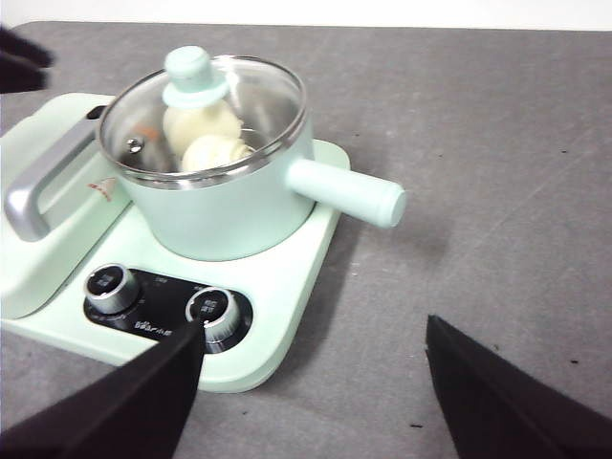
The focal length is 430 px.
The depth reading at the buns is thirty-five centimetres.
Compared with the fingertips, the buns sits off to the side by nine centimetres left.
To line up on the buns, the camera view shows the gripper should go up.
